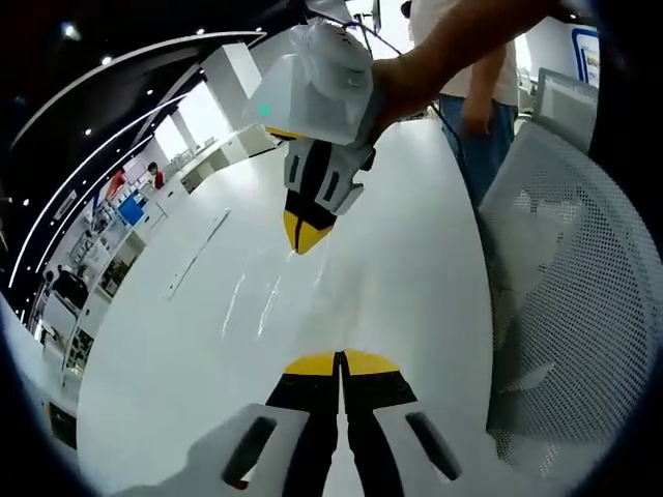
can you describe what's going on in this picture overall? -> it's a wide fisheye view over a big white table in a bright, open room with a dark ceiling. someone is holding a white and grey gripper with yellow tips above the table, and another gripper's yellow-tipped jaws show at the bottom. there are people and cluttered desks off to the left, and a mesh chair on the right.
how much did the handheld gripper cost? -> can't tell from the photo
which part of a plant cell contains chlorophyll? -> the chloroplasts
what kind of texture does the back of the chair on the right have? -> it's a mesh covered in lots of tiny holes.
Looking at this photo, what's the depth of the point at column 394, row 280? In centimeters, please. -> 25.8
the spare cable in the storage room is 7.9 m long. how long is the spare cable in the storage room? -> it's 7.9 m long.
